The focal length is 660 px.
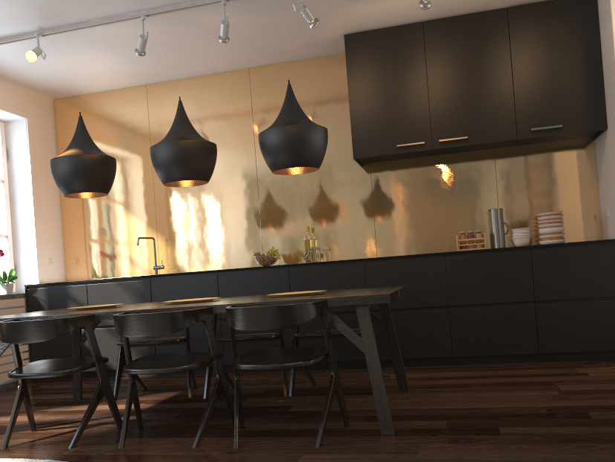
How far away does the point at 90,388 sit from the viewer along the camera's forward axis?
5.21 m

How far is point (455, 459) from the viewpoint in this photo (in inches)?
105

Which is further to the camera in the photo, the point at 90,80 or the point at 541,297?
the point at 90,80

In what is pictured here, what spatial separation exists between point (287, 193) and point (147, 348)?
6.26 ft

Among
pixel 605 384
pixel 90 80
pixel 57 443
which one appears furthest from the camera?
pixel 90 80

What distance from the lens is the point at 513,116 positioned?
5302 mm

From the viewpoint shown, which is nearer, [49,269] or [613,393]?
[613,393]

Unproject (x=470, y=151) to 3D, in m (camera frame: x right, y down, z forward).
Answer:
(1.41, -0.69, 5.83)

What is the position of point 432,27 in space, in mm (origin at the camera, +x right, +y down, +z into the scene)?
(1009, -1649, 5474)

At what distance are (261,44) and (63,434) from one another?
142 inches

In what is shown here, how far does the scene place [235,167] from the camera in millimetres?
6289

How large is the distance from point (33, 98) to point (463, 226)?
4304 mm

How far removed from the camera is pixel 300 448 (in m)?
2.99

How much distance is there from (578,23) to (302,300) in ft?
11.4

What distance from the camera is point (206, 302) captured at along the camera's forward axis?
12.2 ft

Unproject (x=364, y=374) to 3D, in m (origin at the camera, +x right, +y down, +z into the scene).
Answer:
(0.44, 1.10, 5.00)

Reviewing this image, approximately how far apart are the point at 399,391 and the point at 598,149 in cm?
279

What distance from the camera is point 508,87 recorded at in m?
5.32

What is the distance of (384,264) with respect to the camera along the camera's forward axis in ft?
17.2

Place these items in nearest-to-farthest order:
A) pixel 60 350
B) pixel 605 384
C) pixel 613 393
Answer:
pixel 613 393 < pixel 605 384 < pixel 60 350

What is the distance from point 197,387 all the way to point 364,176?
243cm

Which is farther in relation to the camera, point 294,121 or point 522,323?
point 522,323

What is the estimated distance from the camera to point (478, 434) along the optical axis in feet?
9.98
